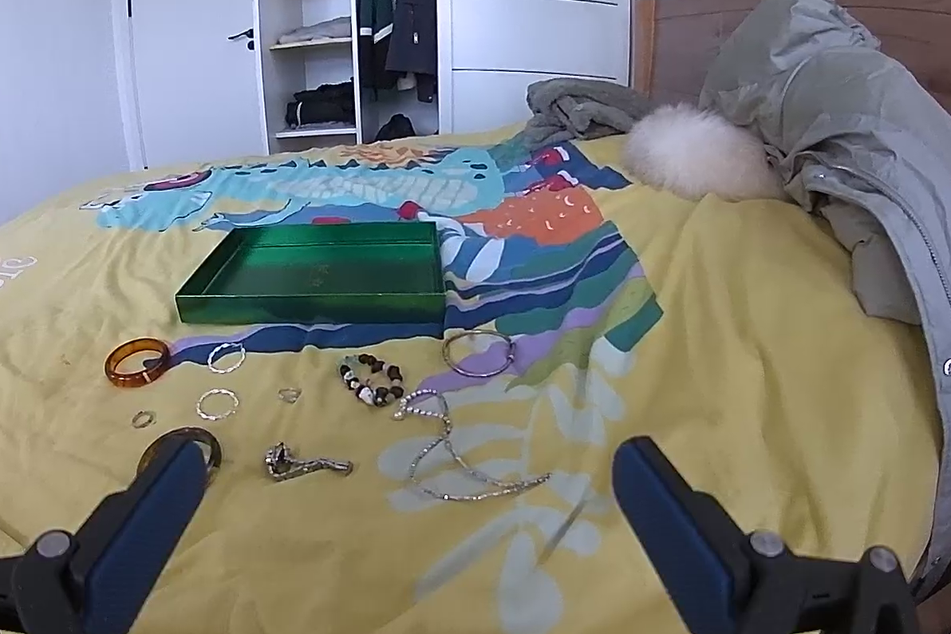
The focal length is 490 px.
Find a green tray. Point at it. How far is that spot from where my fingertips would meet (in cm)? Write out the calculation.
Where the fingertips would meet: pixel (413, 429), depth ≈ 12.9 cm
Green tray: pixel (374, 270), depth ≈ 62.5 cm
Forward = object depth - fingertip depth = 62.5 - 12.9 = 49.6 cm
Right of the fingertips ≈ -4.6 cm
Down from the fingertips ≈ -6.7 cm
Straight-line distance = √(forward² + right² + down²) = √(49.6² + (-4.6)² + (-6.7)²) = 50.3 cm
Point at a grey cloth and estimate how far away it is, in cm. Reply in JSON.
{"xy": [804, 75], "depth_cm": 32.0}
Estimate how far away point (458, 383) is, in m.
0.412
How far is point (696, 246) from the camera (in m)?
0.389
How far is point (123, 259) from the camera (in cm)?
68.1
